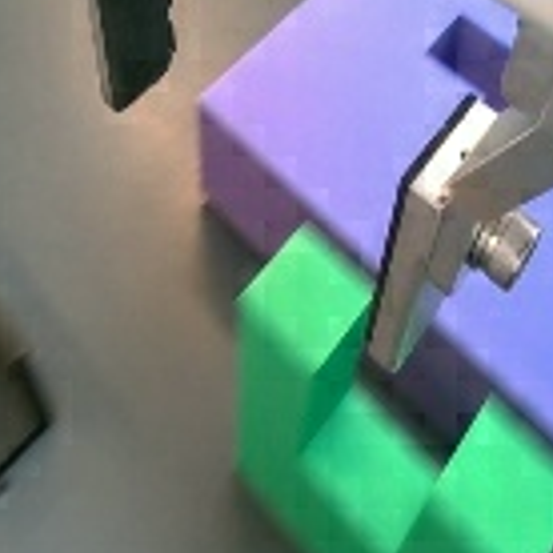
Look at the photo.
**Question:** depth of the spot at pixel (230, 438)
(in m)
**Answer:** ~0.278 m

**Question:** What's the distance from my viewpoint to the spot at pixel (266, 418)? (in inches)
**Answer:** ~8.7 in

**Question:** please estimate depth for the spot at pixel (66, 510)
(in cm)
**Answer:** ~25.7 cm

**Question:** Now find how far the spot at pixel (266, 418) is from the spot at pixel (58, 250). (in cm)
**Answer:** ~15.3 cm

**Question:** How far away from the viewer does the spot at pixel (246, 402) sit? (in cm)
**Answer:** ~22.9 cm

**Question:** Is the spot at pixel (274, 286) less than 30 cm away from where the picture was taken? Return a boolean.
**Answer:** true

